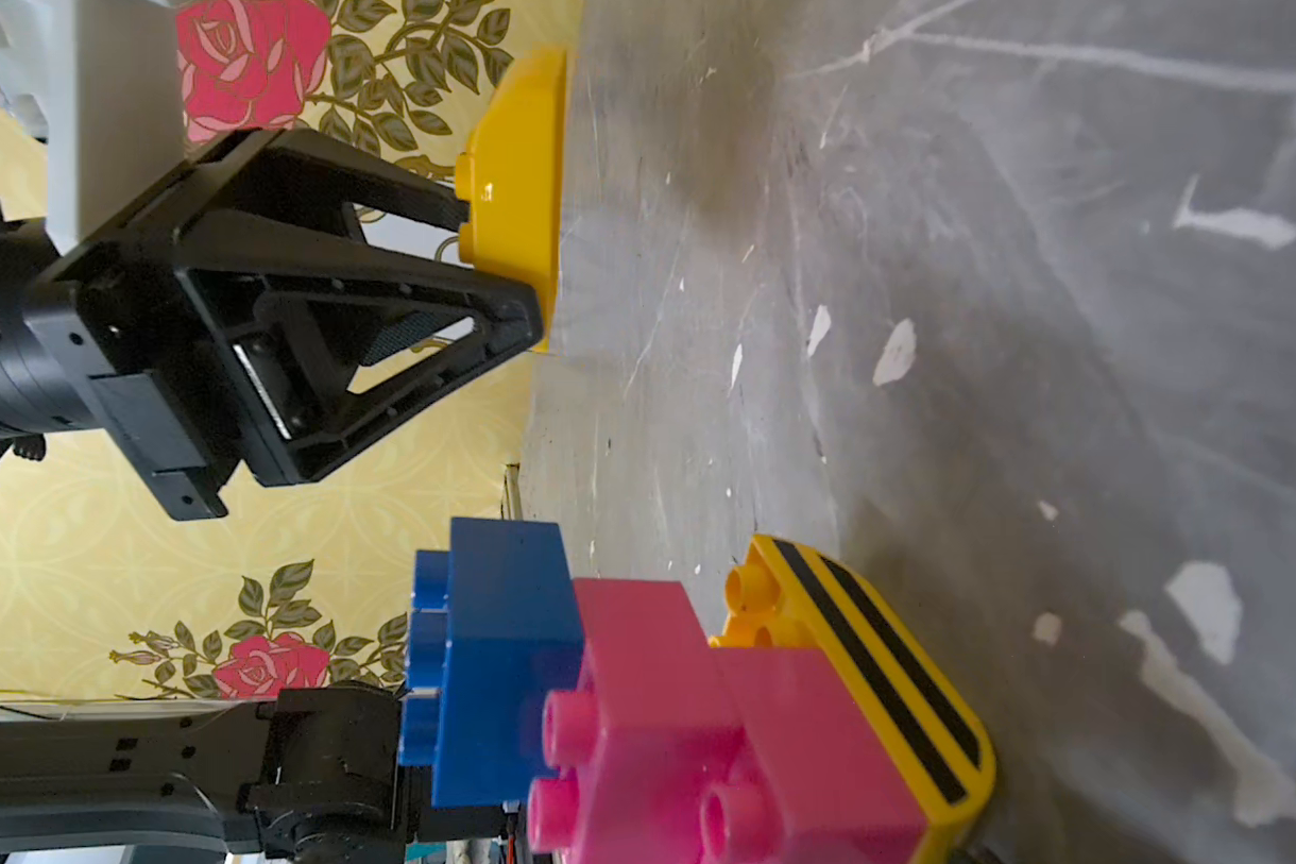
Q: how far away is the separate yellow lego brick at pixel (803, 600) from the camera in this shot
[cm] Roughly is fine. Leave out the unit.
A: 11
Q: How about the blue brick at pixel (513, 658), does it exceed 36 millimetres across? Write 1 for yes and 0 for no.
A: 0
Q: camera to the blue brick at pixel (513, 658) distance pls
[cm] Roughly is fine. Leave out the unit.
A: 10
